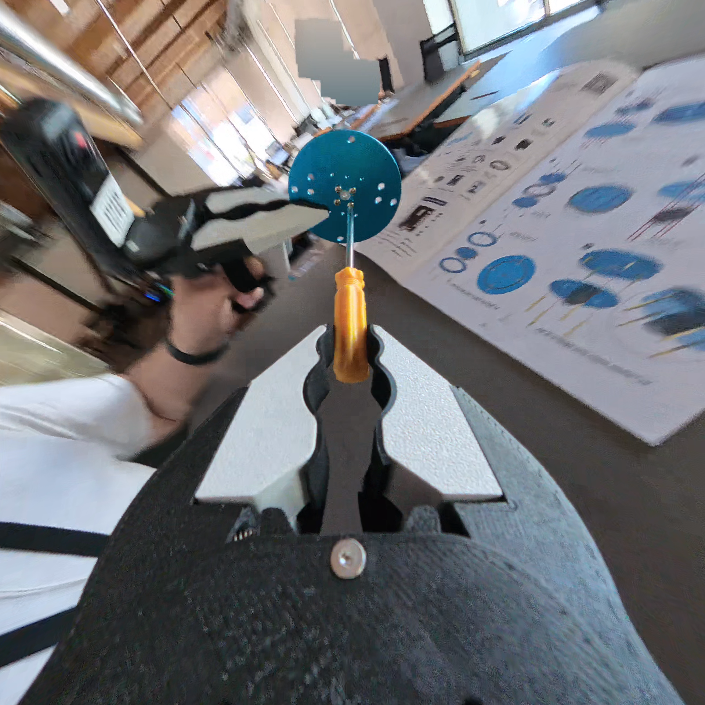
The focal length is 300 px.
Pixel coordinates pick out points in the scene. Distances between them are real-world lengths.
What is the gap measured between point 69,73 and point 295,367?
5.23 meters

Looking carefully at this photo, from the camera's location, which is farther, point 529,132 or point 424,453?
point 529,132

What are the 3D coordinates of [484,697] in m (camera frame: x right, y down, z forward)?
(0.017, 0.043, 0.037)

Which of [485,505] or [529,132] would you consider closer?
[485,505]

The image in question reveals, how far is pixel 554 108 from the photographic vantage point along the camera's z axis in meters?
0.29

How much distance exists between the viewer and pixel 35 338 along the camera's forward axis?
11.367 ft

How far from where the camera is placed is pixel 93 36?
154.89 inches

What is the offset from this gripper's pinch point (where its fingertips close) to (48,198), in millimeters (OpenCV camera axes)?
(-191, -85, 34)

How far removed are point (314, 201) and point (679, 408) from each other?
230 millimetres

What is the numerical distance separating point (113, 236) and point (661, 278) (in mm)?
351

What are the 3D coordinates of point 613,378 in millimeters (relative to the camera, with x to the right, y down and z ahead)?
(126, 12, 143)

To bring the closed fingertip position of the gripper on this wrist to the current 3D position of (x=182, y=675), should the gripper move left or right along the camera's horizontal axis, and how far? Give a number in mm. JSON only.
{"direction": "left", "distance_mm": 21}

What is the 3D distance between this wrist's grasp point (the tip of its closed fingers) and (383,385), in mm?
59

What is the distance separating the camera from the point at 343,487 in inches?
7.66

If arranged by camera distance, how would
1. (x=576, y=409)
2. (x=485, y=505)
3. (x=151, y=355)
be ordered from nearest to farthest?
(x=485, y=505) < (x=576, y=409) < (x=151, y=355)

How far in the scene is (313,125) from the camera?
4566 mm

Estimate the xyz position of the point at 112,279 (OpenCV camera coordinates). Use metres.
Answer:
(-3.584, -1.094, 4.418)

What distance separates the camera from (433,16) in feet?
11.61

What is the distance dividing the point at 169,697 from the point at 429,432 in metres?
0.06

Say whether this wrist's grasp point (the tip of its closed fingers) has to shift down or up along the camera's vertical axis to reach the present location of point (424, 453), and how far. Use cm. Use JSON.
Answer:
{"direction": "down", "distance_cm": 3.8}

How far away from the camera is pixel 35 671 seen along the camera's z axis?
16.7 centimetres

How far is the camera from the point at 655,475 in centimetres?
11.6

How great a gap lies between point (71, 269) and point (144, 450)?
20.168ft

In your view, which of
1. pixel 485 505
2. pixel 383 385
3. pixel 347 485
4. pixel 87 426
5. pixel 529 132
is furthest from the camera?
pixel 87 426

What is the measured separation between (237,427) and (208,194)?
9.52 inches

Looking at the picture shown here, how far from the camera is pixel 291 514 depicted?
7.3cm

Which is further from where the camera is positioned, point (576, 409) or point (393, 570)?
point (576, 409)
